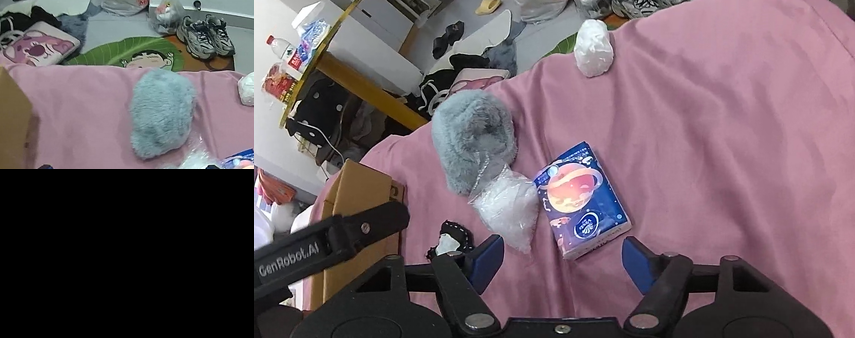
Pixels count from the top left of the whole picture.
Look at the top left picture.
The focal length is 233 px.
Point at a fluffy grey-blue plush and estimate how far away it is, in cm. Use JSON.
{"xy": [162, 113], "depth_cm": 23.4}
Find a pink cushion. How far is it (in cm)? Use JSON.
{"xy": [41, 48], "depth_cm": 96.1}
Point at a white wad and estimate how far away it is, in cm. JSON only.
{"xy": [253, 88], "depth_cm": 29.0}
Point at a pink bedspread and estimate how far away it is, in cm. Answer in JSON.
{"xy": [86, 107], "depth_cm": 32.1}
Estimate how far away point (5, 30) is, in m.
1.025
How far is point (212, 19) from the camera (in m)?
1.067
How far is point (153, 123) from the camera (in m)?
0.239
